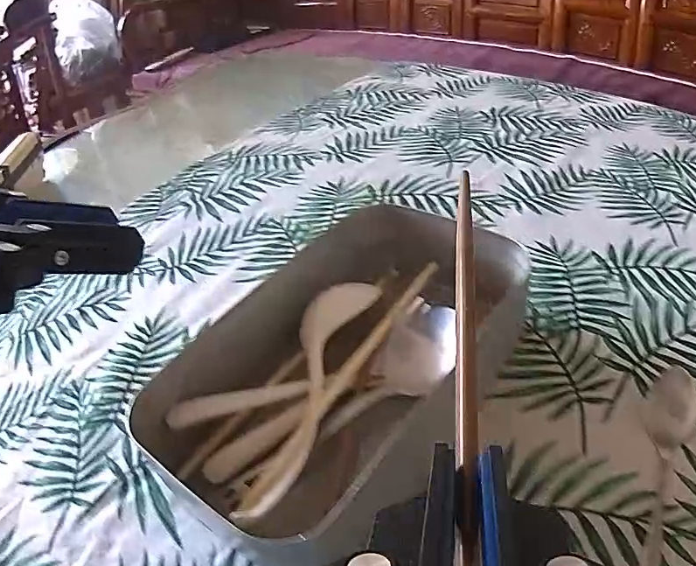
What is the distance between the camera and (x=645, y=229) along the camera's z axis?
367mm

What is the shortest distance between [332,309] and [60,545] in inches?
7.99

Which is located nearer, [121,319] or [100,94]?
[121,319]

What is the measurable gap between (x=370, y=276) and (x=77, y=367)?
218mm

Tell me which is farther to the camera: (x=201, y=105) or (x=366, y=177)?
(x=201, y=105)

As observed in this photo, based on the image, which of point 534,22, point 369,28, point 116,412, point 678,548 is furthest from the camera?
point 369,28

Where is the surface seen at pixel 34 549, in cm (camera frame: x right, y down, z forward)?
(-18.3, 13.7, 23.6)

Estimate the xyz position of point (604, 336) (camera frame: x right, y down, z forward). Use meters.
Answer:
(0.150, 0.030, 0.289)

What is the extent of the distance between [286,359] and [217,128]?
0.46 meters

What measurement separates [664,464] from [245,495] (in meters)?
0.20

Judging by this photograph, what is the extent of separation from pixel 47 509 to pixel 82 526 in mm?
32

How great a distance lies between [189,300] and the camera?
38.1 centimetres

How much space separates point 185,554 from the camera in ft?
0.74

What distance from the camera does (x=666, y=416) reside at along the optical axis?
23.7cm

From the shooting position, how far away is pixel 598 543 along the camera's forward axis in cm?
19.4

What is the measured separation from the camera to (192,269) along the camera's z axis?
0.41 metres

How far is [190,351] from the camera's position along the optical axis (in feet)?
0.85

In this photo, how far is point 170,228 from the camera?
0.47 m

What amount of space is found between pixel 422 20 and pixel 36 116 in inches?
46.22

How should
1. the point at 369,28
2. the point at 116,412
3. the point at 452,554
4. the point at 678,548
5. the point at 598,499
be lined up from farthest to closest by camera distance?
1. the point at 369,28
2. the point at 116,412
3. the point at 598,499
4. the point at 678,548
5. the point at 452,554

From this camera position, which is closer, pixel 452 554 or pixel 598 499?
pixel 452 554

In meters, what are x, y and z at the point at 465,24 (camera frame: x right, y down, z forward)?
(0.289, -0.717, 1.342)

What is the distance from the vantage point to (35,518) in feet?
0.82
